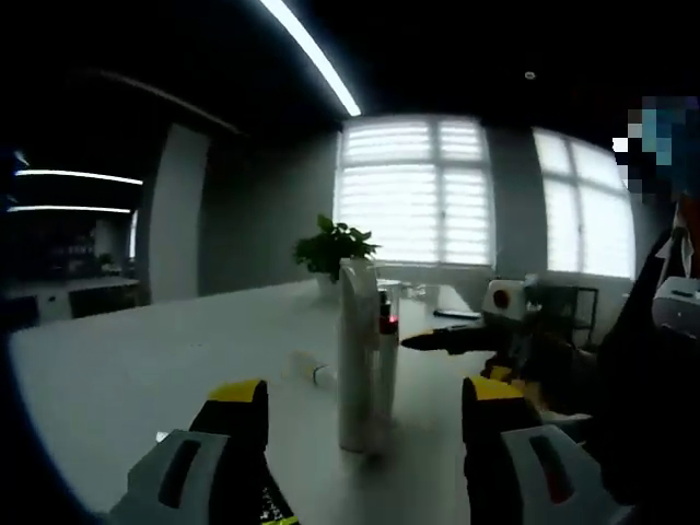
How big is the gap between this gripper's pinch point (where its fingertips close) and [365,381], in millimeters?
34

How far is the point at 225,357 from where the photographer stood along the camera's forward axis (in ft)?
1.214

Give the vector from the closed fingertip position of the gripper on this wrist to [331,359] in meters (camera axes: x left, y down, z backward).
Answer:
(0.053, 0.107, -0.293)

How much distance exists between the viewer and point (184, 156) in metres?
1.896

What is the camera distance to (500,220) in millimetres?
2055

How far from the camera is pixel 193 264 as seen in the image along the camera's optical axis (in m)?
2.297

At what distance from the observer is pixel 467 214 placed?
2.210 metres

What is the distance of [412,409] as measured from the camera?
0.259 meters

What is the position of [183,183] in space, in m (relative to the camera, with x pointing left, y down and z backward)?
(2.114, -1.105, -1.984)

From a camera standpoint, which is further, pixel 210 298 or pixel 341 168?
pixel 341 168

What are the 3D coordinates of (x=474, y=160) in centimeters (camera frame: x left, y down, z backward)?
(-126.0, -129.5, -213.4)

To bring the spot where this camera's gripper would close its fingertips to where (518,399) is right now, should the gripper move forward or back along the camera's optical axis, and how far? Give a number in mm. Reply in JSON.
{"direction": "back", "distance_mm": 53}

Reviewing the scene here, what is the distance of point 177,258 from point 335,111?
268.4cm

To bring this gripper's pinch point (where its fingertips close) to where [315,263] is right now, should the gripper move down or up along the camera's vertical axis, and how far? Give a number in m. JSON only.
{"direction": "up", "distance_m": 0.109}

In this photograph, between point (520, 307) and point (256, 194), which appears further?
point (256, 194)

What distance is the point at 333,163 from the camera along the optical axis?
8.302ft

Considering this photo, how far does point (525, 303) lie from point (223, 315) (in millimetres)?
789

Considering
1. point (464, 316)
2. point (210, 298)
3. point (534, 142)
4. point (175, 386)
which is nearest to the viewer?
point (175, 386)

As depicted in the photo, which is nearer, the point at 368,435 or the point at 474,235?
the point at 368,435

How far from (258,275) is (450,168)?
8.869 ft

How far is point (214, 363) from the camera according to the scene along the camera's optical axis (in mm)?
335

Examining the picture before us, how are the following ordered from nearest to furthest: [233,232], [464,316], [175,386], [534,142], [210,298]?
1. [175,386]
2. [464,316]
3. [210,298]
4. [534,142]
5. [233,232]

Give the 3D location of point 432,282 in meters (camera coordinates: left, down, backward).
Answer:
(-0.744, 0.068, -2.343)

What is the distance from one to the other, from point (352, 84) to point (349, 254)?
2371mm

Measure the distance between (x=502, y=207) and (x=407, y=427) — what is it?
2481mm

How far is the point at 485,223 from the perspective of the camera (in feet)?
7.075

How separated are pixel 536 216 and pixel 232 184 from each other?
12.709 ft
